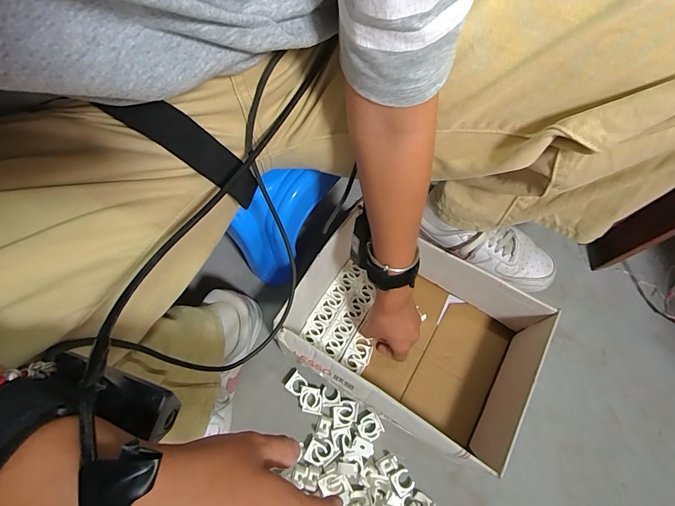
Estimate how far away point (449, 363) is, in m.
0.453
